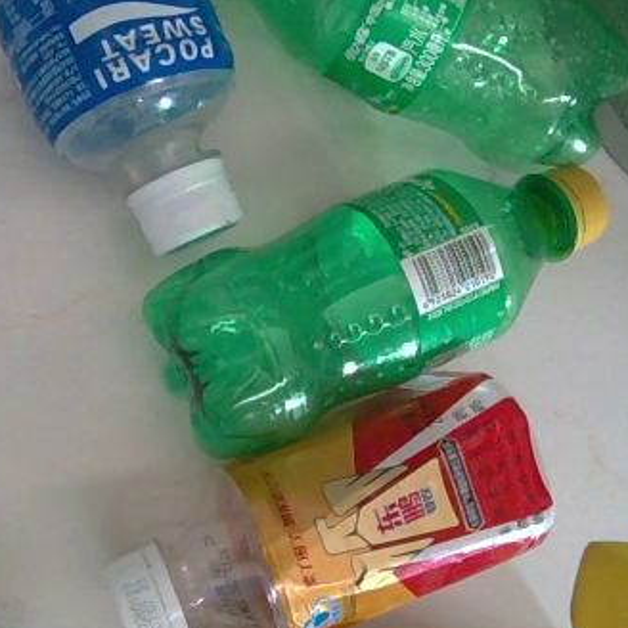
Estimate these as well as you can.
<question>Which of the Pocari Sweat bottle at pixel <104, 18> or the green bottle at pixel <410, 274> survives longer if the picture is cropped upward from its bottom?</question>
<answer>The Pocari Sweat bottle.</answer>
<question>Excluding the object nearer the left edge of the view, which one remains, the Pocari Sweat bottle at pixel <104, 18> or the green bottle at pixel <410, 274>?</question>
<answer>The green bottle.</answer>
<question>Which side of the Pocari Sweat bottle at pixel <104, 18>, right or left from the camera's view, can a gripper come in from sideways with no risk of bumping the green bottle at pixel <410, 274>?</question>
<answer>Left.</answer>
